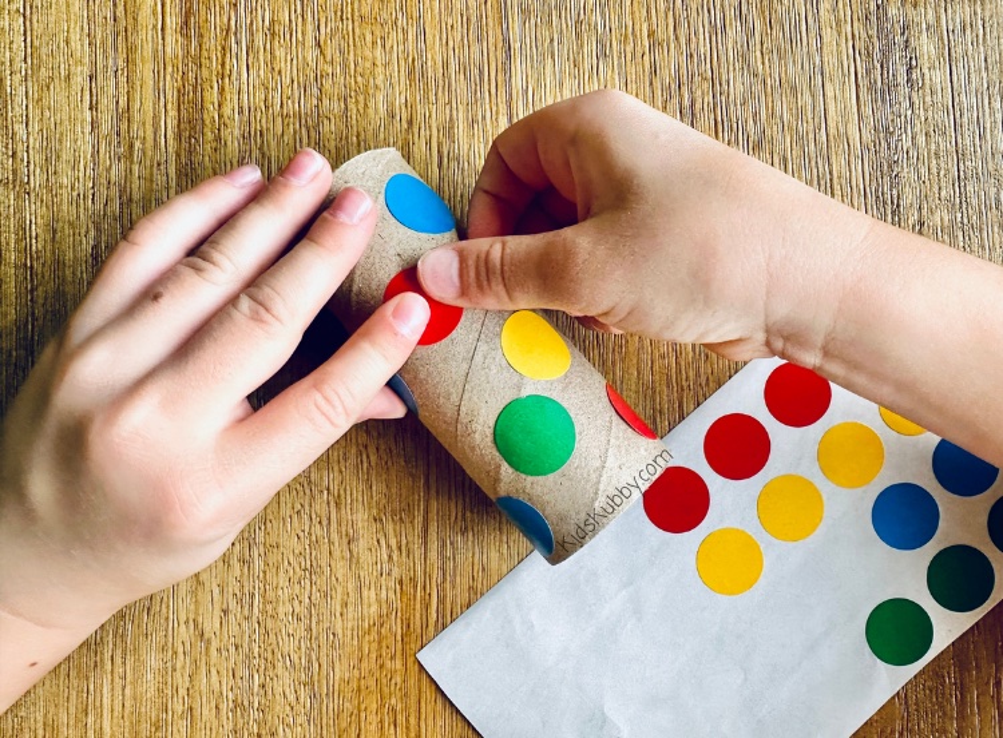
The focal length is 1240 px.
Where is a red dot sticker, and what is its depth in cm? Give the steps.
Pixel: (436, 308)
Edge pixels: (396, 276), (450, 333)
Size in the image = √((450 - 396)² + (333 - 276)²) = 79 px
Real size ≈ 1.9 cm
Depth = focal length × real size / size in the image = 1240 × 1.9 / 79 = 29.8 cm
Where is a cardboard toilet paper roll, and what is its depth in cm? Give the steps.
Pixel: (502, 381)
Edge pixels: (337, 173), (606, 522)
Size in the image = √((606 - 337)² + (522 - 173)²) = 441 px
Real size ≈ 10.5 cm
Depth = focal length × real size / size in the image = 1240 × 10.5 / 441 = 29.5 cm
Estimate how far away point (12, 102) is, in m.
0.326
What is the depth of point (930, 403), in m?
0.304
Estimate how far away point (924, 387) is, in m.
0.301
